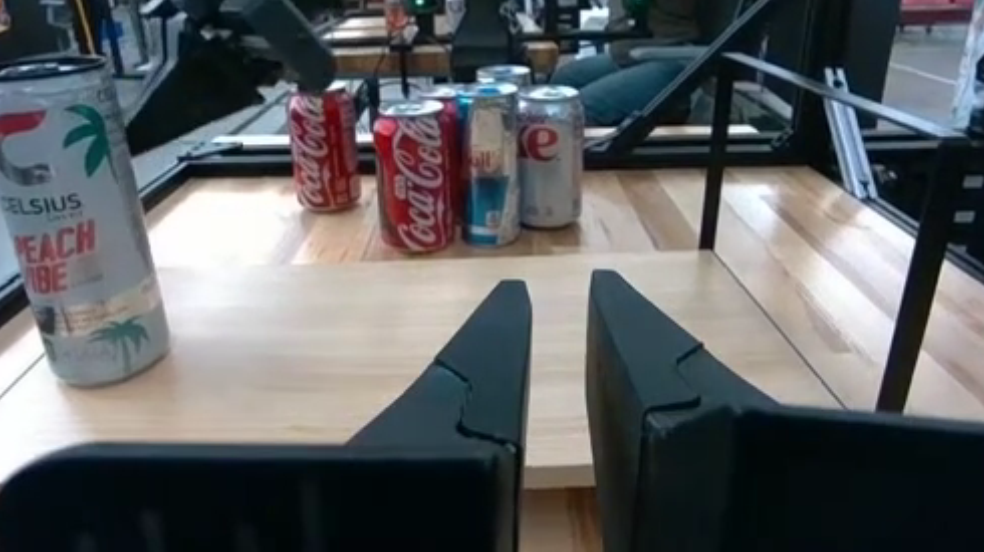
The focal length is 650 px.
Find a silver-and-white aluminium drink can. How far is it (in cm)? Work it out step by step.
Position in the image: (47, 103)
Opposite edges: (34, 60), (118, 381)
Size in pixels = √((118 − 34)² + (381 − 60)²) = 332 px
Physical size ≈ 16.3 cm
Distance from the camera = focal length × physical size ÷ size in pixels = 650 × 16.3 ÷ 332 = 31.9 cm
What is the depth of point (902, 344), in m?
0.272
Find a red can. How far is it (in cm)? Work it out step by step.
Position in the image: (322, 113)
Opposite edges: (292, 150), (356, 145)
Size in pixels = √((356 − 292)² + (150 − 145)²) = 64 px
Physical size ≈ 6.3 cm
Distance from the camera = focal length × physical size ÷ size in pixels = 650 × 6.3 ÷ 64 = 64.0 cm
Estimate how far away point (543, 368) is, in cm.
33.5
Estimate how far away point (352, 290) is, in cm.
41.8
